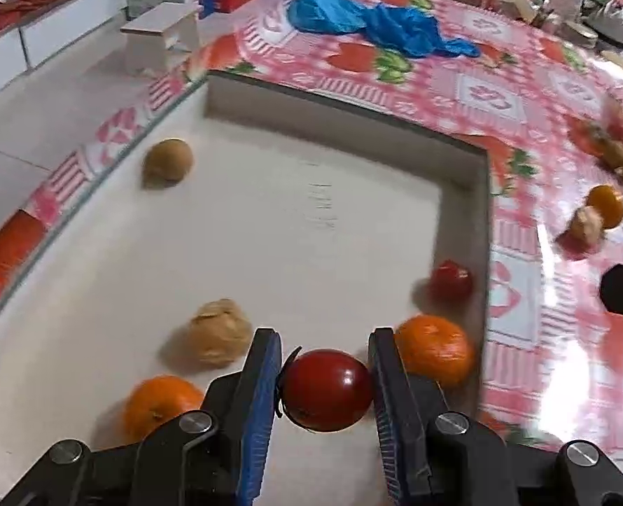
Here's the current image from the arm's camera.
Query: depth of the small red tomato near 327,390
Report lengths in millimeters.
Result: ~107 millimeters
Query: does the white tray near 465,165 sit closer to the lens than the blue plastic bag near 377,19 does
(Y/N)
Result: Y
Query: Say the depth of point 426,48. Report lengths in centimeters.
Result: ~43.6 centimeters
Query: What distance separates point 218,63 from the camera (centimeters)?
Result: ~33.7 centimeters
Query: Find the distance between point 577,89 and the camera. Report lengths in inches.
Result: ~18.0 inches
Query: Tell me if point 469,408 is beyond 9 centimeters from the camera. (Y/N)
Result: Y
